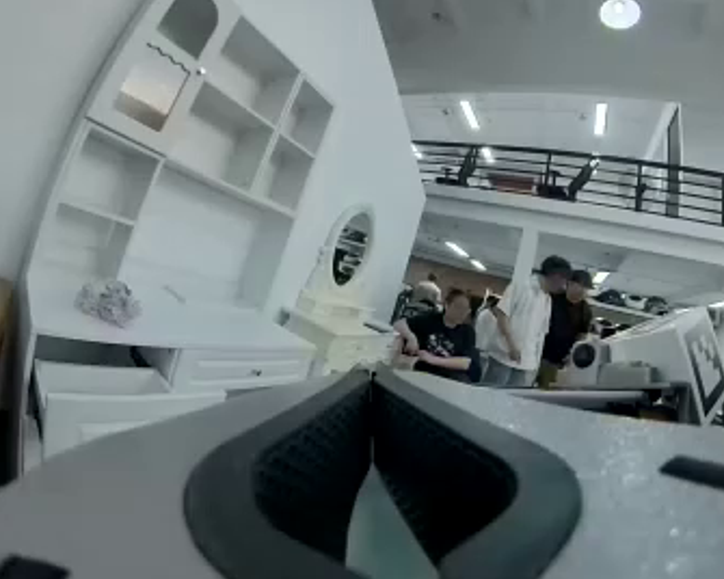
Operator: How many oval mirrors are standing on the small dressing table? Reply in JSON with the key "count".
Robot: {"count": 1}
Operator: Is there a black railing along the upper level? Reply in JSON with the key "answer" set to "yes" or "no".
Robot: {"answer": "yes"}
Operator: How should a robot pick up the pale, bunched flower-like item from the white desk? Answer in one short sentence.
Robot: Grip it gently from the sides so its delicate, ruffled shape isn't crushed.
Operator: Distance, the surface at column 586, row 238 to the surface at column 537, row 180?
Robot: 4.2 ft
